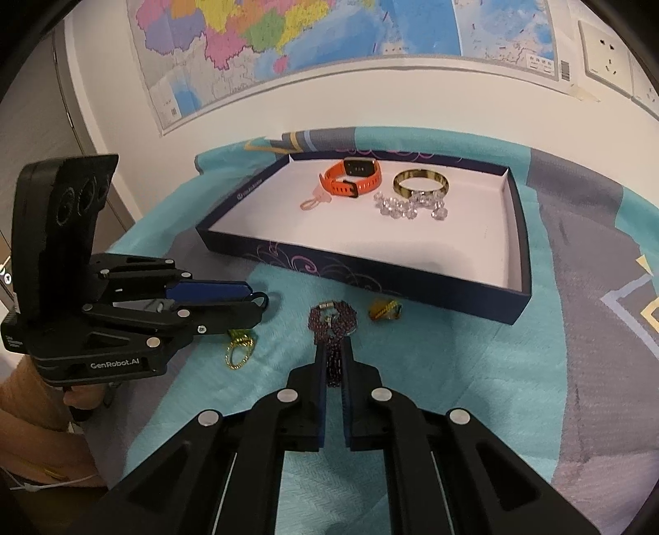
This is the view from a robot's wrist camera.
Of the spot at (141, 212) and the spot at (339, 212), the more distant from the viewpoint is the spot at (141, 212).
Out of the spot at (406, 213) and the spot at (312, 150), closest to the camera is the spot at (406, 213).
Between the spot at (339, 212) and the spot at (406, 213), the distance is 6.7 cm.
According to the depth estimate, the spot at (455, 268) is 17.2 cm from the camera.
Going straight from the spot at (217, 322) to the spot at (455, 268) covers 16.6 cm.
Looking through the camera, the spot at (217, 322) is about 13.4 cm away.
